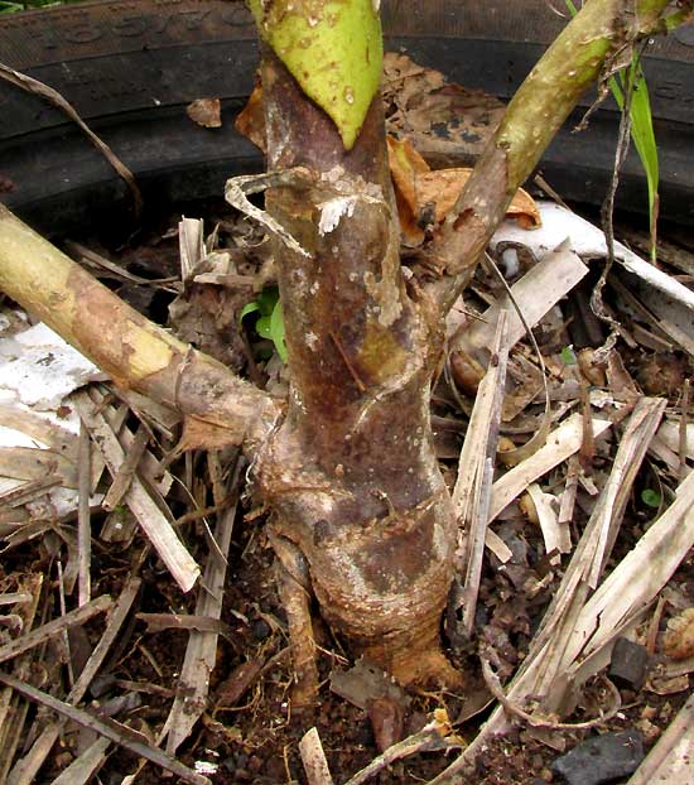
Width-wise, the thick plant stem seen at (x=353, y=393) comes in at 43 mm.
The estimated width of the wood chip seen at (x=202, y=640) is 10 mm.
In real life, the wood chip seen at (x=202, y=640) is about 102 mm long.
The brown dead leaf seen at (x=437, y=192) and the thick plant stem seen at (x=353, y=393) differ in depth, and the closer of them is the thick plant stem.
